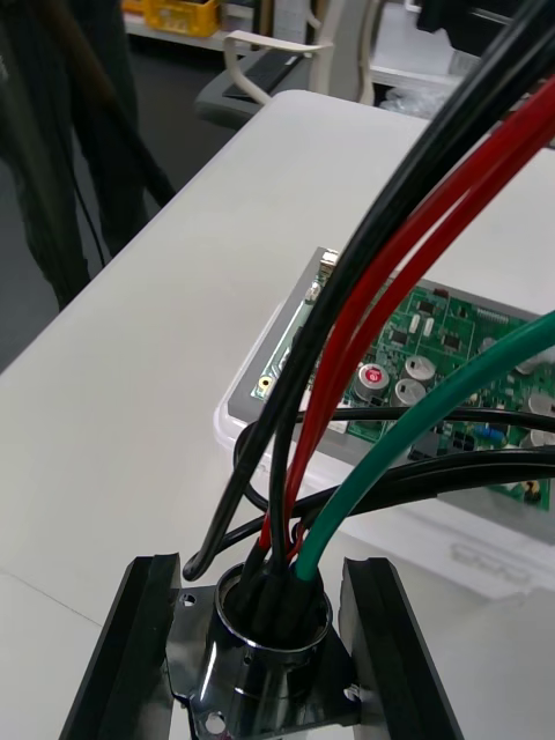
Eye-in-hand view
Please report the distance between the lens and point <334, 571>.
Somewhere near 34.7 centimetres.
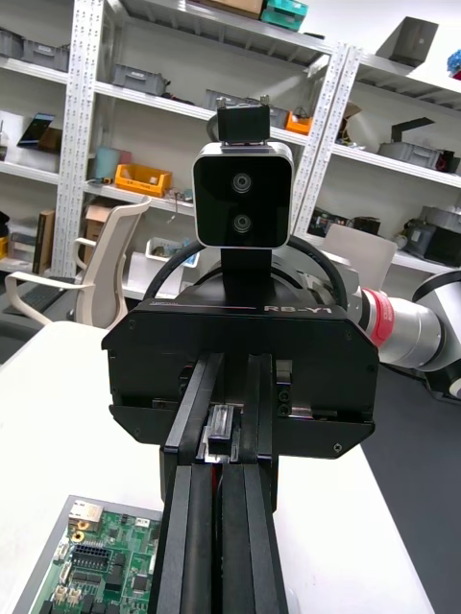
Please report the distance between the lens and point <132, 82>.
Somewhere near 223.1 centimetres.
